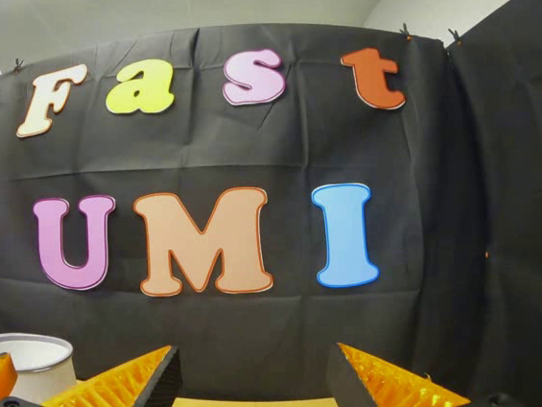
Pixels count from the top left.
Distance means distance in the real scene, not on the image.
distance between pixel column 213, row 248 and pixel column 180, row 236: 3 in
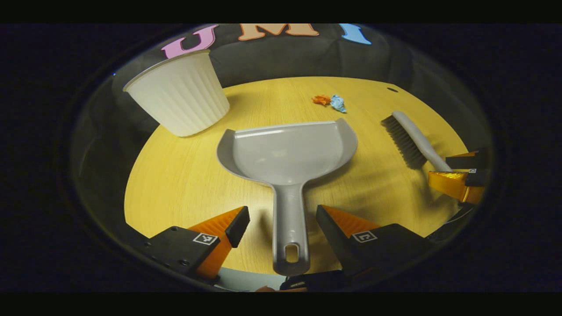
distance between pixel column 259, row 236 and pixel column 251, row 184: 3 in
